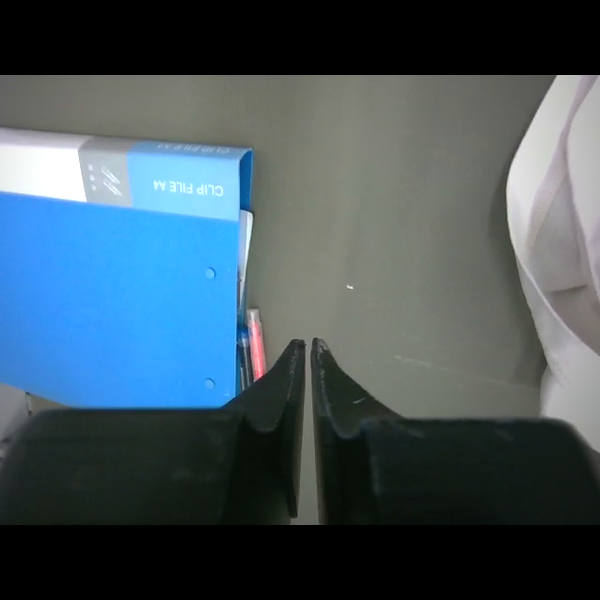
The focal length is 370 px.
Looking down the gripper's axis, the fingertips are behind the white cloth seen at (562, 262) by six centimetres.
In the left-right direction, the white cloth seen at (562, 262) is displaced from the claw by fourteen centimetres right.
